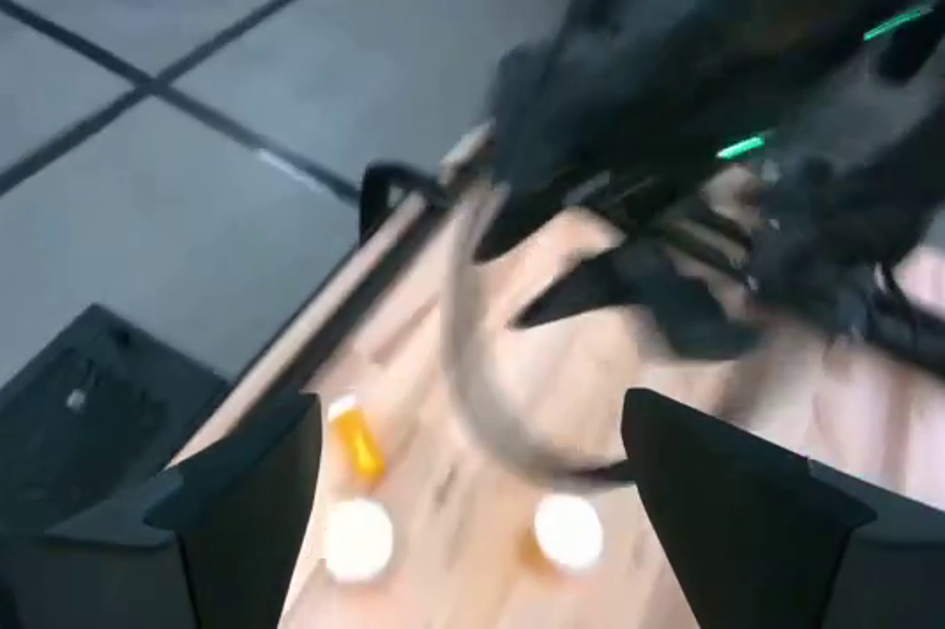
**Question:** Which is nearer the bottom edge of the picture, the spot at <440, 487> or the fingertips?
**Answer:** The spot at <440, 487>

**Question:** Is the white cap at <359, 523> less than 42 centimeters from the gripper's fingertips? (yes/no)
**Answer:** Yes

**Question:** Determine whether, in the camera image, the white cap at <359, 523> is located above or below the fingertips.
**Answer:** Below

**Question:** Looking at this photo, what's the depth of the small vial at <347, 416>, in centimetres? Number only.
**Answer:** 47.3

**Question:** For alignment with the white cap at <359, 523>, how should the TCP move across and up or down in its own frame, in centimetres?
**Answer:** left by 4.8 / down by 19.6

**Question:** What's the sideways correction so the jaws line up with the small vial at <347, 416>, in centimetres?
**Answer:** left by 6.9

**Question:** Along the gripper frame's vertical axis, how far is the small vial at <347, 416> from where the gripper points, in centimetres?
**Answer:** down by 18.3

